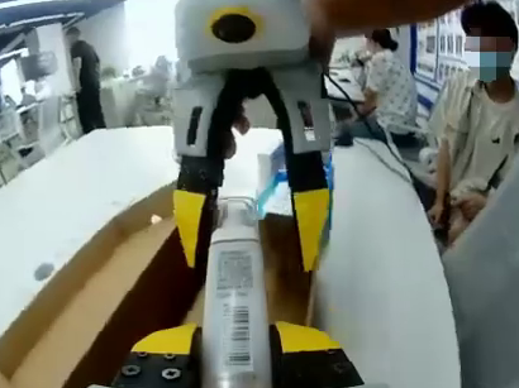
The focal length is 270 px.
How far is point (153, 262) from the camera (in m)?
0.253
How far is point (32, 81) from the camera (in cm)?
236.5
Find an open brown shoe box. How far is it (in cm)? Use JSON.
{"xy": [82, 305], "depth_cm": 25.4}
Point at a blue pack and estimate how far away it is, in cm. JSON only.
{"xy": [268, 172], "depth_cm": 51.4}
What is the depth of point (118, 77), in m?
3.814
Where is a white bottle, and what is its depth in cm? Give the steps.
Location: (234, 298)
Edge pixels: (204, 303), (266, 303)
Size in the image = 266 - 204 = 62 px
True size: about 2.6 cm
Distance = focal length * true size / size in the image = 270 * 2.6 / 62 = 11.3 cm
